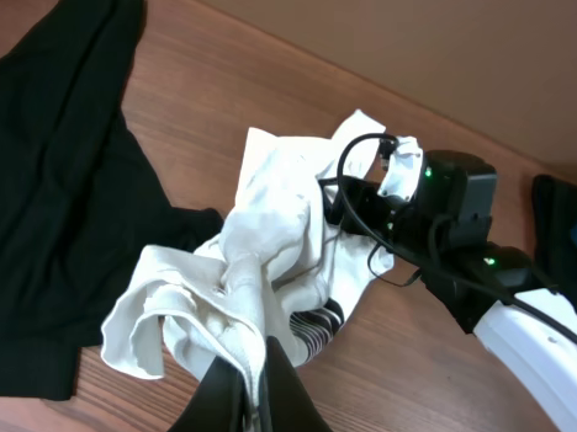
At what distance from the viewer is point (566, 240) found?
0.662 m

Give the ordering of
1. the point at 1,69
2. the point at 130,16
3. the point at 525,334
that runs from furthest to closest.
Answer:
the point at 130,16 > the point at 1,69 > the point at 525,334

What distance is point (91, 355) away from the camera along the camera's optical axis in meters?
0.455

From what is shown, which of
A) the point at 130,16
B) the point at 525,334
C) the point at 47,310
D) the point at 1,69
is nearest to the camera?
the point at 525,334

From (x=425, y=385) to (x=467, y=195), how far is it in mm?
313

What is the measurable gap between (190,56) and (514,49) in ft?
1.514

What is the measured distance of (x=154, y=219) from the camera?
1.687 feet

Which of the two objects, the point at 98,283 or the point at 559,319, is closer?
the point at 559,319

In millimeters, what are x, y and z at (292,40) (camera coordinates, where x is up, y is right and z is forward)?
(296, 6, 671)

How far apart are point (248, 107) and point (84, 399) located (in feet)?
1.487

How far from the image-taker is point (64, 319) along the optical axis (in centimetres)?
45.0

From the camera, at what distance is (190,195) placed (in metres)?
0.549

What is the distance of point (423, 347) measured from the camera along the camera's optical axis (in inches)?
22.72

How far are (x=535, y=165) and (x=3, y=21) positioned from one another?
90.1cm

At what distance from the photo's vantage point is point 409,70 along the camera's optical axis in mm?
652

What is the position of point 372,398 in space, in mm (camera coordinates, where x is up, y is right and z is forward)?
(-240, 110, 535)

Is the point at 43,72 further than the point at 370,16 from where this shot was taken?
No

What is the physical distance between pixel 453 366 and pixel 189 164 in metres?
0.470

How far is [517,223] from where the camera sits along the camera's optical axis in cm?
69.3

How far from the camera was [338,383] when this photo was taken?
0.528 meters

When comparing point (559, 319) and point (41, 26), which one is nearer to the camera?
point (559, 319)

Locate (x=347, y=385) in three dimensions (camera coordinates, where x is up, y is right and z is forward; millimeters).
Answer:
(-223, 75, 531)

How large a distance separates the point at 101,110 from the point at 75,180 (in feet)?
0.366
